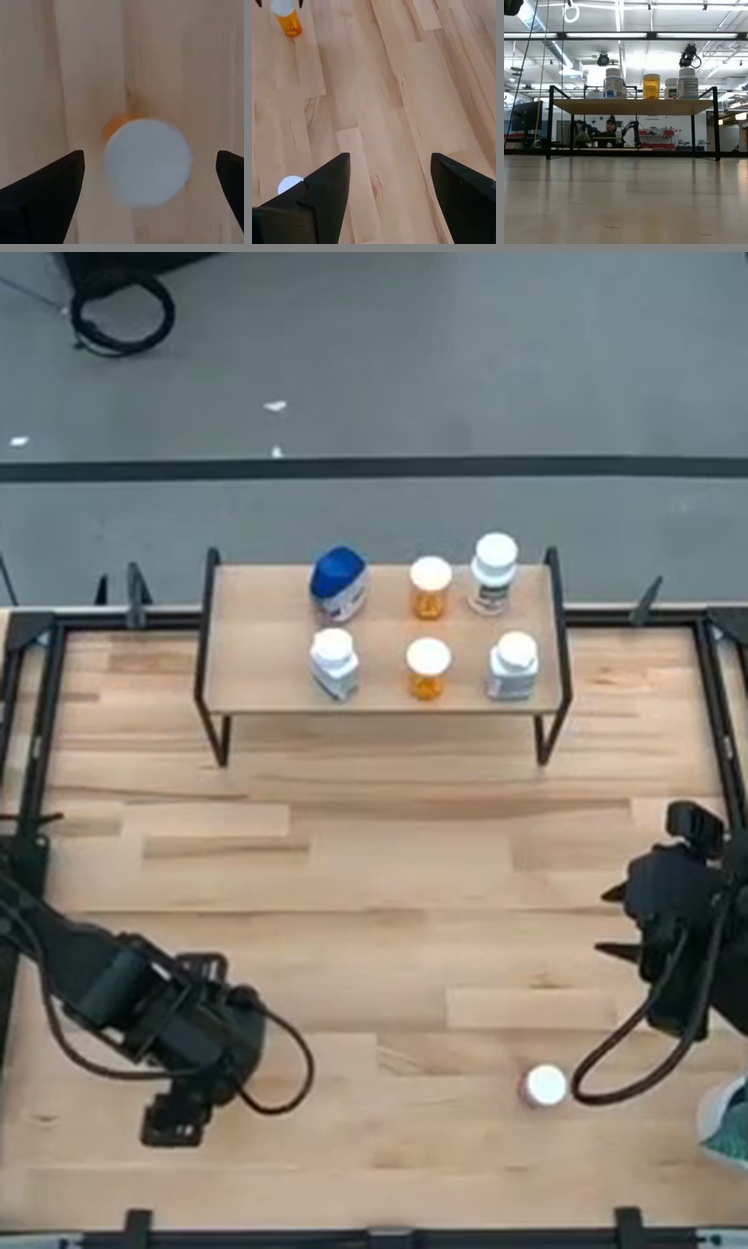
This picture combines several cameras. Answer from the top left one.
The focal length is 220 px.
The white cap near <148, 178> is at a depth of 11.3cm.
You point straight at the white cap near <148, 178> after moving 0.3cm to the left and 0.9cm down.
